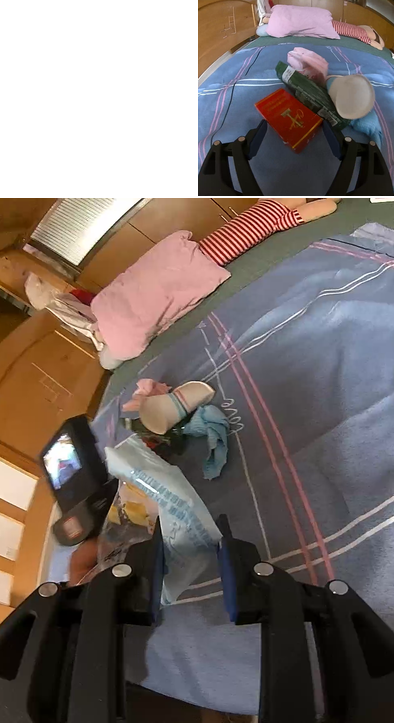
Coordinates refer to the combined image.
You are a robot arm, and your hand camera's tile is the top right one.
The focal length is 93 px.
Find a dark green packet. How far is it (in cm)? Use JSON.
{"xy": [310, 93], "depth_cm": 11.8}
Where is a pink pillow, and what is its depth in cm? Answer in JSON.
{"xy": [300, 22], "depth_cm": 44.7}
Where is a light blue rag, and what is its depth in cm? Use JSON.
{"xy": [369, 126], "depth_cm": 9.8}
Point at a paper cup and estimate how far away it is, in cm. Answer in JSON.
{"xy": [352, 98], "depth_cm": 8.6}
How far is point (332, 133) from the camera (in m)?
0.08
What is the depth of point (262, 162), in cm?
9.6
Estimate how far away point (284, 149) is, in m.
0.11
